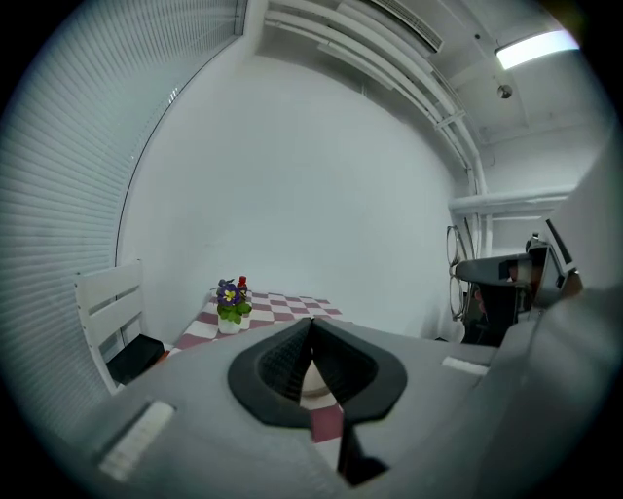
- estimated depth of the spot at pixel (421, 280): 1273 millimeters.
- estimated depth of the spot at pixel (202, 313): 400 millimeters.
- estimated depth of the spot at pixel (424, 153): 1298 millimeters.
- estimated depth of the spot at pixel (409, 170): 1173 millimeters.
